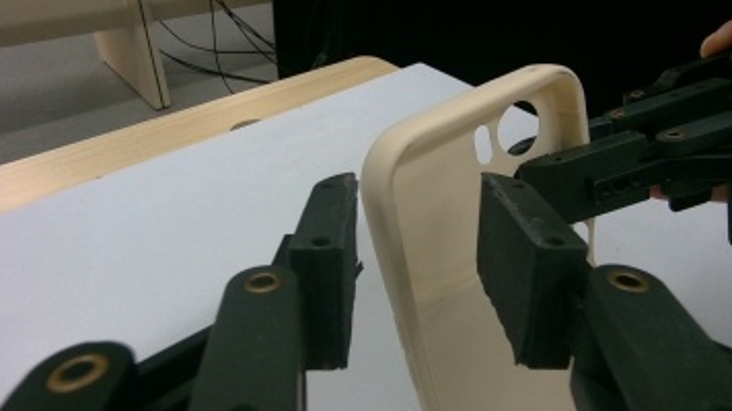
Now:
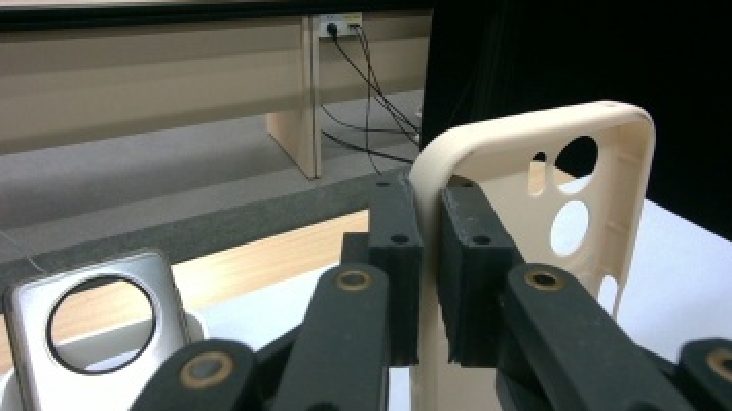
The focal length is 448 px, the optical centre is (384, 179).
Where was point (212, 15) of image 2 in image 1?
out of view
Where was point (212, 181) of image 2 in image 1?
[31, 122]
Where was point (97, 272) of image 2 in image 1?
out of view
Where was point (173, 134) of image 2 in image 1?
out of view
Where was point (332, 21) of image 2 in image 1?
out of view
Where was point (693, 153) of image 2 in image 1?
[532, 49]
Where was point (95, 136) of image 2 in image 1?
out of view
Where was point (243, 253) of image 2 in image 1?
out of view
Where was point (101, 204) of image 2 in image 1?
out of view
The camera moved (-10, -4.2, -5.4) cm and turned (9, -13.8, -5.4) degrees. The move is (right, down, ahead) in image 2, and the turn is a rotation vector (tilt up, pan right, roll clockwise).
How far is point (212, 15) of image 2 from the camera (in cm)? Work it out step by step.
In image 1: out of view, so can't triangulate
Estimated depth ~ 102.4 cm
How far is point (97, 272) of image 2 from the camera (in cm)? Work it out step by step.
In image 1: out of view, so can't triangulate
Estimated depth ~ 25.0 cm
